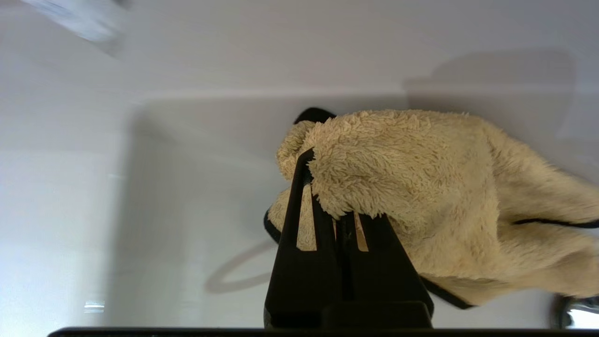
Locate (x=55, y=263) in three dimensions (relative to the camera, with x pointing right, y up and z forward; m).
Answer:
(-0.203, -0.078, 0.257)

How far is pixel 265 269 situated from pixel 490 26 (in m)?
0.211

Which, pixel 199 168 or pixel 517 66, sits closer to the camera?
pixel 517 66

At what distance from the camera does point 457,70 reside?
6.16 inches

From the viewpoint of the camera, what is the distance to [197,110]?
20.1 cm

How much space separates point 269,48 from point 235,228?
131mm

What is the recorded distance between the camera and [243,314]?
22.5 centimetres

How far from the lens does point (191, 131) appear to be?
8.26 inches

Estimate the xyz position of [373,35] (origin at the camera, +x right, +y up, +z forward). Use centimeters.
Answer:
(4.4, 7.9, 17.6)

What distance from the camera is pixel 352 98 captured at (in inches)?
6.70

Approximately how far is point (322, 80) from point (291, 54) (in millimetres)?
29

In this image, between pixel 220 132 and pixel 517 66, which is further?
pixel 220 132

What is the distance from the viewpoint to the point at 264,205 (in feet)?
0.796

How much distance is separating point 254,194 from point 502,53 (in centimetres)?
18.0

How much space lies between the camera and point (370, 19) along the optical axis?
17.9cm

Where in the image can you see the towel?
(421, 186)

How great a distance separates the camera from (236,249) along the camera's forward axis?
0.232 meters
